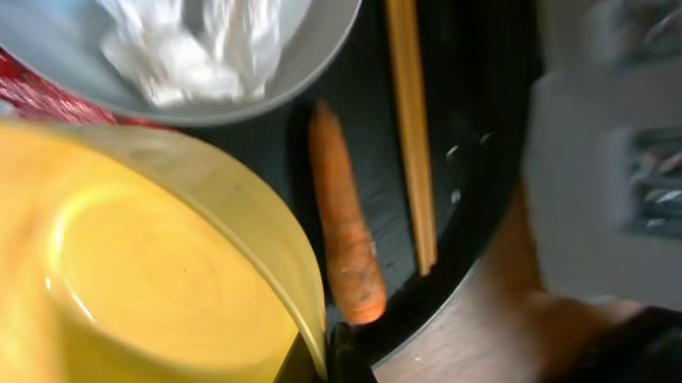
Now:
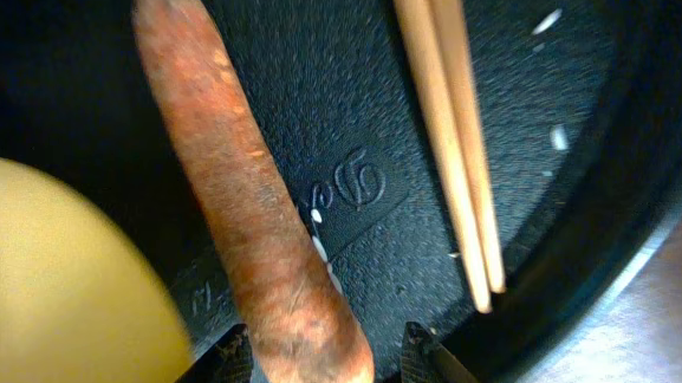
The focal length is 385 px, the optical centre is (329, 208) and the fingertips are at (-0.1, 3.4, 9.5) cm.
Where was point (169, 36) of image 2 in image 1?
[330, 132]
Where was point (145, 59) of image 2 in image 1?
[318, 140]
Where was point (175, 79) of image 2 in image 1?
[331, 150]
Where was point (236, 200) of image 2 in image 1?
[347, 205]
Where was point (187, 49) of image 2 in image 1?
[336, 139]
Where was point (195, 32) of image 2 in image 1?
[338, 133]
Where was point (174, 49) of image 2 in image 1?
[332, 138]
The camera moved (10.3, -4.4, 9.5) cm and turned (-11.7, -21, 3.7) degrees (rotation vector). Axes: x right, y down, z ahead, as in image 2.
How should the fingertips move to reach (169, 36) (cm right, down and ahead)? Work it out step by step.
In image 1: (330, 132)
Lens distortion: small
Corrected for the turn = (330, 132) rotated by (11.7, 21, -3.7) degrees = (475, 31)
Disparity in x = 475 − 169 = 306 px
Pixels from centre = 475 − 329 = 146 px
Depth = (focal length × move right − pixels from centre × move ahead) ÷ disparity = (385 × 10.3 − 146 × 9.5) ÷ 306 = (3965.5 − 1387) ÷ 306 = 2578.5 ÷ 306 = 8.4 cm
Right of the camera = (x − centre x) × depth ÷ focal length = (169 − 329) × 8.4 ÷ 385 = -3.5 cm
Down from the camera = (y − centre y) × depth ÷ focal length = (36 − 208) × 8.4 ÷ 385 = -3.8 cm
From the fingertips = (right, down, depth) − fingertips = (-3.5, -3.8, 8.4) − (-0.1, 3.4, 9.5) = (-3.4, -7.2, -1.1) cm
Between the fingers? no
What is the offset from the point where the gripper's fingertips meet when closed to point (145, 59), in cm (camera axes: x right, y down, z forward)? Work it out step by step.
In image 1: (318, 140)
Lens distortion: small
Corrected for the turn = (318, 140) rotated by (11.7, 21, -3.7) degrees = (461, 43)
Disparity in x = 461 − 145 = 316 px
Pixels from centre = 461 − 329 = 132 px
Depth = (focal length × move right − pixels from centre × move ahead) ÷ disparity = (385 × 10.3 − 132 × 9.5) ÷ 316 = (3965.5 − 1254) ÷ 316 = 2711.5 ÷ 316 = 8.6 cm
Right of the camera = (x − centre x) × depth ÷ focal length = (145 − 329) × 8.6 ÷ 385 = -4.1 cm
Down from the camera = (y − centre y) × depth ÷ focal length = (59 − 208) × 8.6 ÷ 385 = -3.3 cm
From the fingertips = (right, down, depth) − fingertips = (-4.1, -3.3, 8.6) − (-0.1, 3.4, 9.5) = (-4.0, -6.7, -0.9) cm
Between the fingers? no
